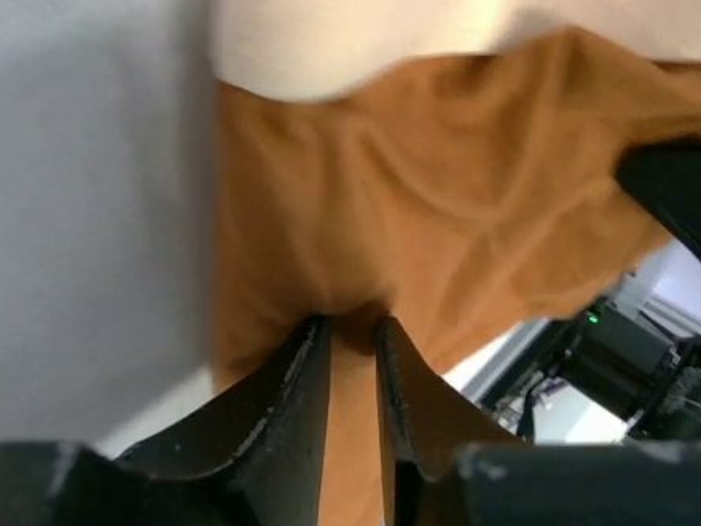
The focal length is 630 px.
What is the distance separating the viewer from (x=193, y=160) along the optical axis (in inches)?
4.33

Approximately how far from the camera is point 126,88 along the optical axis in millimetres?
93

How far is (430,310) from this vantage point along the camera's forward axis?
18.6 centimetres

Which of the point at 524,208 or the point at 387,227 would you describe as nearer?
the point at 387,227

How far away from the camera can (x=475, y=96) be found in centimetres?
13.8

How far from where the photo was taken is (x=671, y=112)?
0.15 meters

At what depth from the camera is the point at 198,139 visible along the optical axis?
0.355ft

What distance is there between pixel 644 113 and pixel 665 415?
28.1 cm

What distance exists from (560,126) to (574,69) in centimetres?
1.6

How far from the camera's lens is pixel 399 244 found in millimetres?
153

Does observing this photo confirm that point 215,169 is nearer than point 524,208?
Yes

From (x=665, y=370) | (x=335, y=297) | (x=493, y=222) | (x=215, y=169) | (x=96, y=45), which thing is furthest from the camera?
(x=665, y=370)

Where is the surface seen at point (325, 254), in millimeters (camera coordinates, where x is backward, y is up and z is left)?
(-130, 2, 5)

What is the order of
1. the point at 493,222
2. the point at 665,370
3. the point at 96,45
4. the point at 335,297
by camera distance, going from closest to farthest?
the point at 96,45
the point at 335,297
the point at 493,222
the point at 665,370

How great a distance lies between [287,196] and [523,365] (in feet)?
1.02

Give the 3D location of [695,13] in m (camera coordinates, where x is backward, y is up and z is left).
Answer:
(-0.141, 0.058, -0.080)

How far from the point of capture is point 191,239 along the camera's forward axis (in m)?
0.12

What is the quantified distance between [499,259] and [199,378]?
0.10 m

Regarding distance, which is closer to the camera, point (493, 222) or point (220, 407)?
point (220, 407)

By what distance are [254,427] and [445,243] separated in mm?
98

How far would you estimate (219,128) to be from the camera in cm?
10.8

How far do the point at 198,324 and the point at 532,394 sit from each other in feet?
1.11

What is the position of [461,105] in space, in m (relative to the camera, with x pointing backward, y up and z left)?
(-0.137, 0.035, -0.025)
